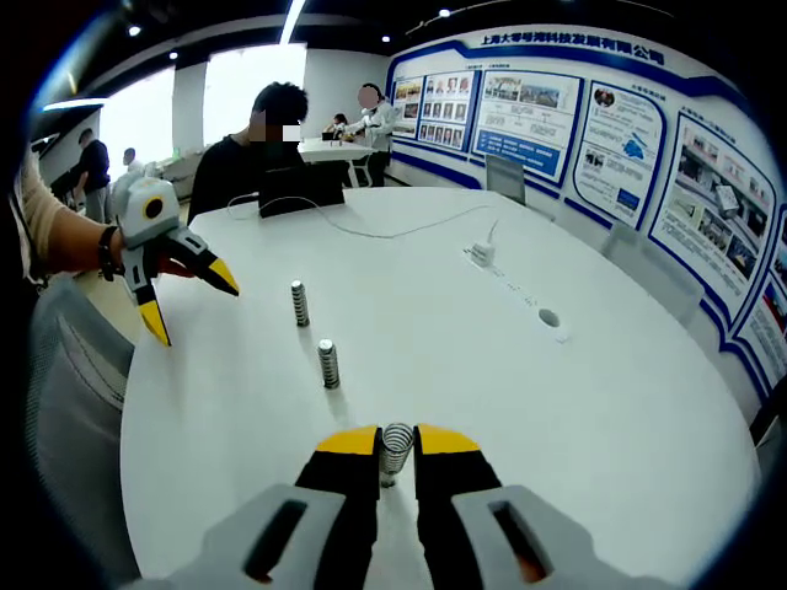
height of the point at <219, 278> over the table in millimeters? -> approx. 73 millimeters
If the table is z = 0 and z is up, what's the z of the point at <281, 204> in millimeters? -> approx. 21 millimeters
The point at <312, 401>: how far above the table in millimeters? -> approx. 0 millimeters
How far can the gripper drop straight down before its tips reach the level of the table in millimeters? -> approx. 90 millimeters
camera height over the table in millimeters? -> approx. 216 millimeters
